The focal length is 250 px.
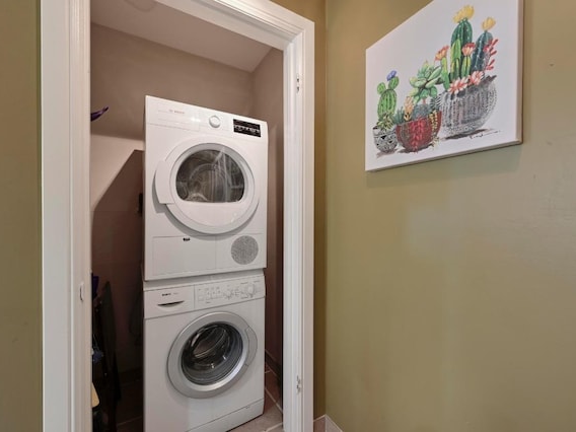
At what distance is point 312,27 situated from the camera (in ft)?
4.07

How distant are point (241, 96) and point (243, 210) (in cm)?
129

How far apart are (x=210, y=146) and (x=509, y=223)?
129 cm

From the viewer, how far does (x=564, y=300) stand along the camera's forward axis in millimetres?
550

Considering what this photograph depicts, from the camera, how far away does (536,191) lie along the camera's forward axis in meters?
0.59

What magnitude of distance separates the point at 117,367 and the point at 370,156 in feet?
6.66

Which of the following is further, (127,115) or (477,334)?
(127,115)

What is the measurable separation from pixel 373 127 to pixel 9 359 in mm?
1405

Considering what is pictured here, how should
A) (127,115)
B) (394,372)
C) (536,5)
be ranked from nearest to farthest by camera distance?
1. (536,5)
2. (394,372)
3. (127,115)

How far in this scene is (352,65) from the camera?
114 centimetres

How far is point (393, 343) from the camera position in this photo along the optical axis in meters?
0.96

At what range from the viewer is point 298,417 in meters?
1.24

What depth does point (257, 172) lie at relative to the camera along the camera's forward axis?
1443 millimetres

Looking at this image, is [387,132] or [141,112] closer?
[387,132]

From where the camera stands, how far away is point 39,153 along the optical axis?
0.77m

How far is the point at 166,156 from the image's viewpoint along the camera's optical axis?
1244mm

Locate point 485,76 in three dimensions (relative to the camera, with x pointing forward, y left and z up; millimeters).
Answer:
(655, -532, 375)

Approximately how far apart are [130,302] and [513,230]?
85.3 inches

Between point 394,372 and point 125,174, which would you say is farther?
point 125,174

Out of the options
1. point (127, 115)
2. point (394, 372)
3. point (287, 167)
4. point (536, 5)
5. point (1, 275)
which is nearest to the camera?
point (536, 5)

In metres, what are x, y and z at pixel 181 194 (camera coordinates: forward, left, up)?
(1.36, 0.57, 0.12)

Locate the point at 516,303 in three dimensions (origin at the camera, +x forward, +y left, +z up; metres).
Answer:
(0.63, -0.59, -0.23)

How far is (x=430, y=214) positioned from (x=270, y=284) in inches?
55.7
